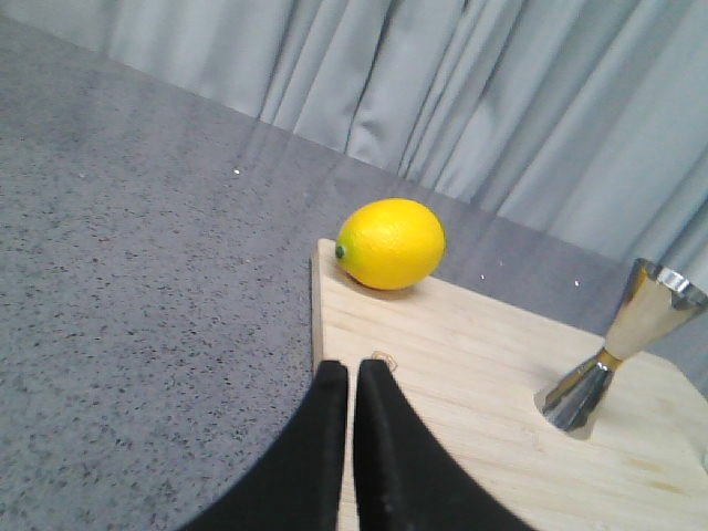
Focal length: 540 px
1. Working left-to-right across the frame, which of the lemon and the jigger gets handled last, the lemon or the jigger?
[A] the jigger
[B] the lemon
A
2. In the horizontal range covered by the lemon and the jigger, is the jigger at the right or left end?
[A] right
[B] left
A
